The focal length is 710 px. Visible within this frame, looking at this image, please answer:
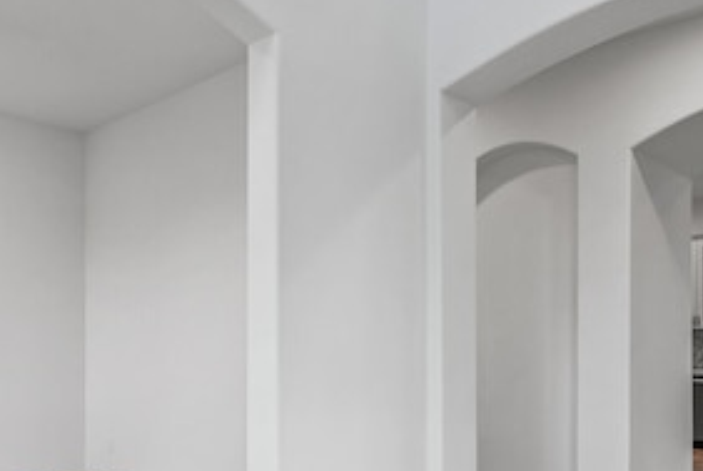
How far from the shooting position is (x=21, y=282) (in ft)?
19.1

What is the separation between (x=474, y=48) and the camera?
343cm

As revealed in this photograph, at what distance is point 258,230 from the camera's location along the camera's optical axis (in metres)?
2.82

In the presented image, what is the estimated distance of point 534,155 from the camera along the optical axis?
5141 millimetres

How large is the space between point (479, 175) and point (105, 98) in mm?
2861

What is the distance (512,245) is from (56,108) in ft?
12.1

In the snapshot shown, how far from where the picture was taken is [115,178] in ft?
19.7

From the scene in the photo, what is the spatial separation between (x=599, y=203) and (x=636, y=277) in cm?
52

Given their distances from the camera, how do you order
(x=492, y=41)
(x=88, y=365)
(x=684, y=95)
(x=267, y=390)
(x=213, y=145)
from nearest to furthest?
(x=267, y=390) < (x=492, y=41) < (x=684, y=95) < (x=213, y=145) < (x=88, y=365)

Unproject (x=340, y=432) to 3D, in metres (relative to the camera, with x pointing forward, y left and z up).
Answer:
(2.88, 0.05, -0.83)

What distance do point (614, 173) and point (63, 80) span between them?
3.78 m

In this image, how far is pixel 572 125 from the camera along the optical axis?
187 inches

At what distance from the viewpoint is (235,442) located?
15.4ft

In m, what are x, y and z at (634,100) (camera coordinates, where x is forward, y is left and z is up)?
(4.50, -1.70, 0.78)

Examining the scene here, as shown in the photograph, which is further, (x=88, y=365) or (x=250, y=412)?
(x=88, y=365)

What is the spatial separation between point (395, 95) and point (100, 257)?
144 inches

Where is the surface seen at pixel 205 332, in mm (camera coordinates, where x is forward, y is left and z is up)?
(5011, 1044, -710)

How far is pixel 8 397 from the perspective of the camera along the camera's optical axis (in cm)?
558

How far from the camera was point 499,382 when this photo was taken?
5154 mm

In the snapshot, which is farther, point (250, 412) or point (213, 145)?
point (213, 145)

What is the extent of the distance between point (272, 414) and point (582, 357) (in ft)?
8.37

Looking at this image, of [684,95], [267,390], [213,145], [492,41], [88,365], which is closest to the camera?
[267,390]

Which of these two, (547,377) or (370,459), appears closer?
(370,459)
